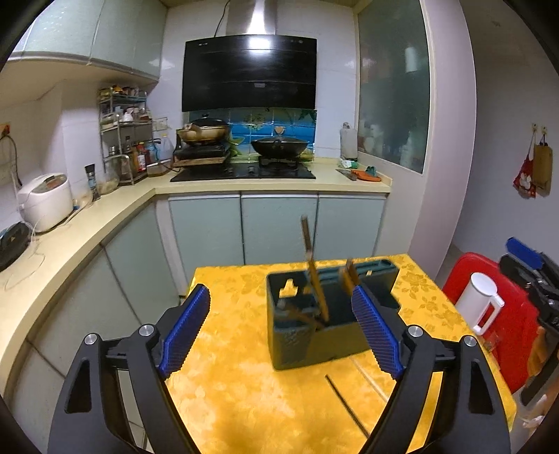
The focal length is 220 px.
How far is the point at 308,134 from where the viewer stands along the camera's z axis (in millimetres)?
1372

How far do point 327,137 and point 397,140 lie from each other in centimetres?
58.1

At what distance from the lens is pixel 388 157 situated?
1.006 meters

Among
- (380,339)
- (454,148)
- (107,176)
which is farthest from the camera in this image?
(107,176)

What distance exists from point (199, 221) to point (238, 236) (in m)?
0.209

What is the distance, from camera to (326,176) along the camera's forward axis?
109.1cm

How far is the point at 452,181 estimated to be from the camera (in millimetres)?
712

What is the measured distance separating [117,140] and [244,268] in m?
1.111

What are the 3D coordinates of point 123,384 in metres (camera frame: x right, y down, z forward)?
(-0.568, 0.559, 0.479)

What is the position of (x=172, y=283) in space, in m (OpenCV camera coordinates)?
(-0.632, 0.304, 1.149)

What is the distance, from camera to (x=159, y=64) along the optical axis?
98.9cm

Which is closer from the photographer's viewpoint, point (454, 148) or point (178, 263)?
point (454, 148)

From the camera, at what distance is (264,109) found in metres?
1.265

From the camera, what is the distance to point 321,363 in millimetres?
323

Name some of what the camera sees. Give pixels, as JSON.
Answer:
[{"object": "glossy black glass range hood", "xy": [250, 73]}]

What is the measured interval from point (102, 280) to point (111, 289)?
0.062 metres

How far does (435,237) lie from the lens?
840mm

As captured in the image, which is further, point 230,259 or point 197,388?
point 230,259
